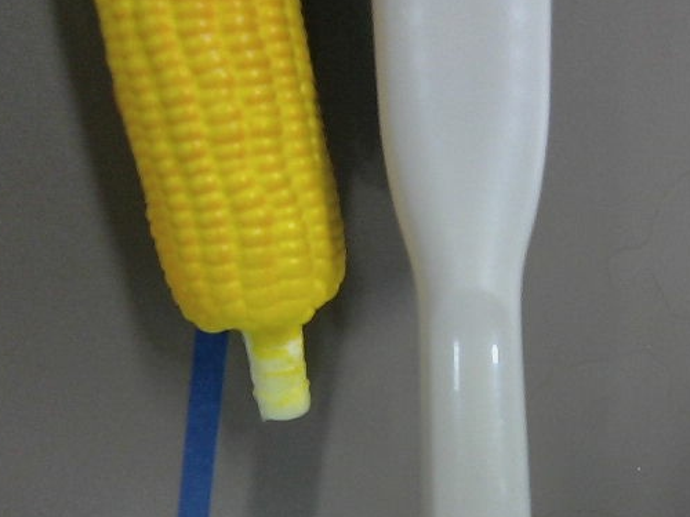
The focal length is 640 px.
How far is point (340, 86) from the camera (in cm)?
20.3
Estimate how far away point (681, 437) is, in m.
0.31
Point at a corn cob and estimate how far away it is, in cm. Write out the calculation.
Pixel: (210, 66)
Edges: (148, 213), (332, 178)
Size in the image = √((332 − 148)² + (213 − 178)²) = 187 px
Real size ≈ 4.6 cm
Depth = focal length × real size / size in the image = 640 × 4.6 / 187 = 15.7 cm
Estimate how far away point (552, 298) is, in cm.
25.7
